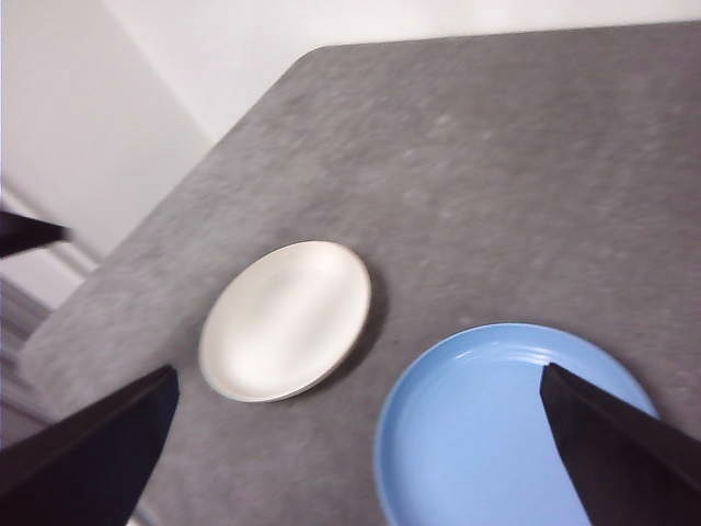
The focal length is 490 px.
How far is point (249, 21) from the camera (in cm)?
102.0
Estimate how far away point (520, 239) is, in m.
0.49
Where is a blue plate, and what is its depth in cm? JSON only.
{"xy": [466, 452], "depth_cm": 37.9}
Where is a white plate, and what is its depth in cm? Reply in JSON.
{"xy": [286, 322], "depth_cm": 54.2}
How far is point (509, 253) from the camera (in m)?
0.48
